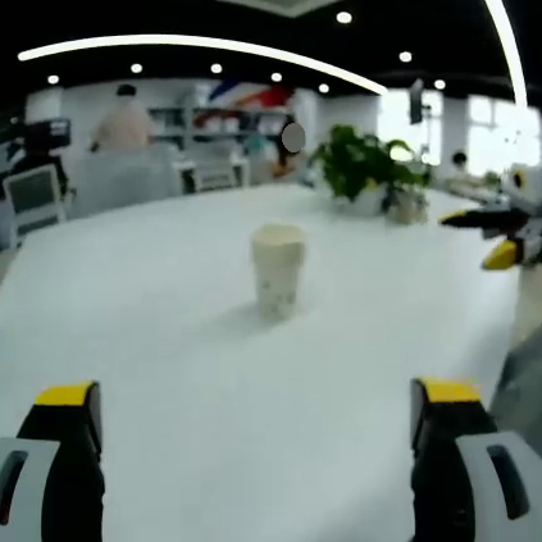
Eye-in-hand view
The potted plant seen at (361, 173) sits 76 centimetres from the camera.
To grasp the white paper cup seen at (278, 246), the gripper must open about 6 centimetres.
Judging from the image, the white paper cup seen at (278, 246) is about 12 centimetres long.
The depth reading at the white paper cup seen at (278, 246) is 31 centimetres.
